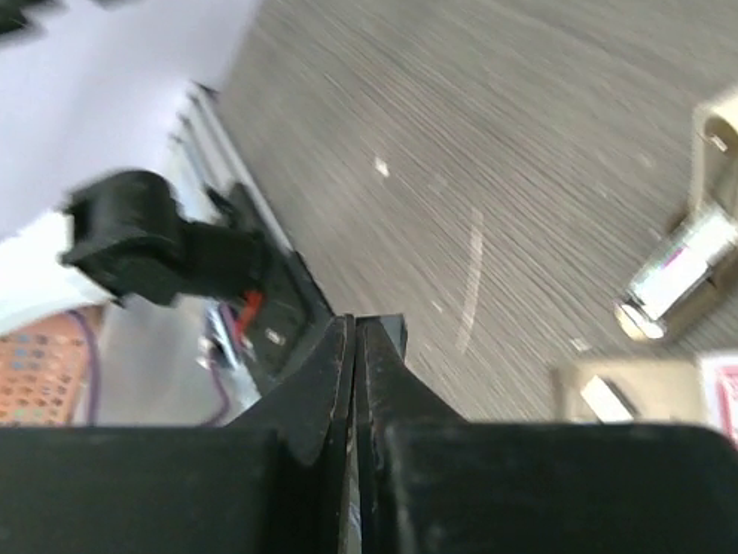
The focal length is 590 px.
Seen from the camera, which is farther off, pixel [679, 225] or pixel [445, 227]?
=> pixel [445, 227]
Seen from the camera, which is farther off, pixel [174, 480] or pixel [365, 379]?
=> pixel [365, 379]
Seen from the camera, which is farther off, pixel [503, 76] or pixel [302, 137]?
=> pixel [302, 137]
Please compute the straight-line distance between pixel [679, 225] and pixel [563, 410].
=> 9.5cm
